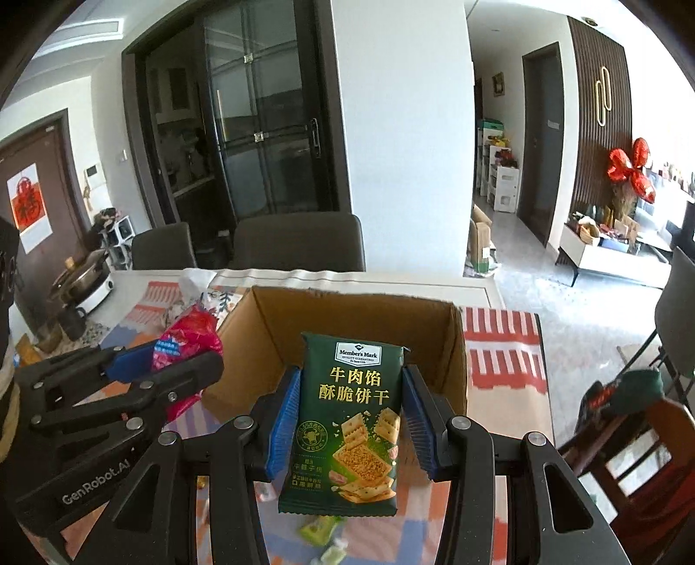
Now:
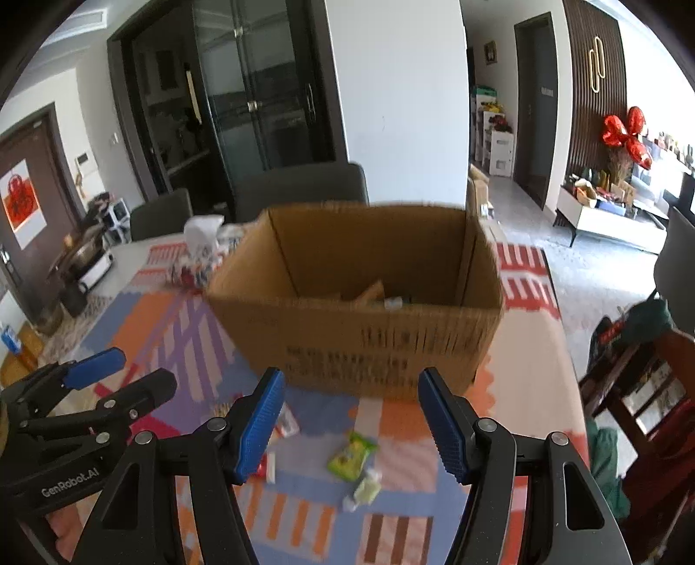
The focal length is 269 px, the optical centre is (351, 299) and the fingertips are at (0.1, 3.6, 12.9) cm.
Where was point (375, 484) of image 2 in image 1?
[341, 551]
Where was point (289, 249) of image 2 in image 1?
[274, 323]
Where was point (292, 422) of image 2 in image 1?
[271, 490]
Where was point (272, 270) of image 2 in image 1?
[256, 344]
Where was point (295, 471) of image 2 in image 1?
[270, 531]
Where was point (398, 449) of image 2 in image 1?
[364, 523]
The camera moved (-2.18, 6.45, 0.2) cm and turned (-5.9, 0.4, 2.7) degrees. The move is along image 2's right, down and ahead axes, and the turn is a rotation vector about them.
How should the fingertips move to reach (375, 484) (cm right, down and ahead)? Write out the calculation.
Match in image 1: (341, 551)
Lens distortion: too large to triangulate
Estimated depth ≈ 19.9 cm
Right of the camera ≈ 2.1 cm
Down from the camera ≈ 16.6 cm
Offset = (right, down, depth) - fingertips = (2.1, 16.6, 19.9) - (0.1, 3.6, 12.9) = (2.0, 13.0, 7.0) cm
If I closed now, would that point be between the fingertips? no
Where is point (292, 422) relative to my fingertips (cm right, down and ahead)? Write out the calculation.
Match in image 1: (271, 490)
Lens distortion: too large to triangulate
Estimated depth ≈ 25.0 cm
Right of the camera ≈ -6.0 cm
Down from the camera ≈ 12.6 cm
Offset = (right, down, depth) - fingertips = (-6.0, 12.6, 25.0) - (0.1, 3.6, 12.9) = (-6.1, 9.0, 12.1) cm
If I closed now, would that point be between the fingertips? no
